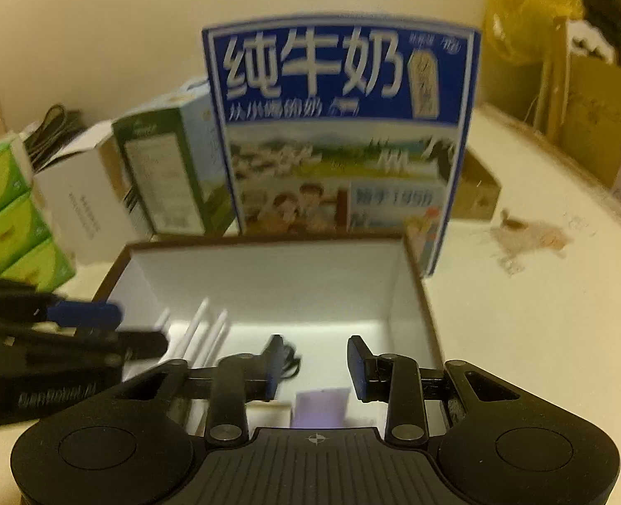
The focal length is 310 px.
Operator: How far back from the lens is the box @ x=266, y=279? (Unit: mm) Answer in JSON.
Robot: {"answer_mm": 270}
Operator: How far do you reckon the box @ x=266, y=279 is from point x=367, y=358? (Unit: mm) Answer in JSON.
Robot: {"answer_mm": 178}
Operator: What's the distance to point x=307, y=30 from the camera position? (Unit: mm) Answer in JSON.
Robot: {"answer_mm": 195}
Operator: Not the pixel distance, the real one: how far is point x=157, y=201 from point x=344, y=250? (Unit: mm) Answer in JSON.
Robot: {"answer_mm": 294}
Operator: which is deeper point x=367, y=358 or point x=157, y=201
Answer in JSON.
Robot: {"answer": "point x=157, y=201"}
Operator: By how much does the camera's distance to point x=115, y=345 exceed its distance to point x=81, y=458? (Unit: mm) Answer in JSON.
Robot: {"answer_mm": 80}
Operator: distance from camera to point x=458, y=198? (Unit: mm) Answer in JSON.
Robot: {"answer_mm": 414}
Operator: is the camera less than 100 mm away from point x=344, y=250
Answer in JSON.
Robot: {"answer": false}
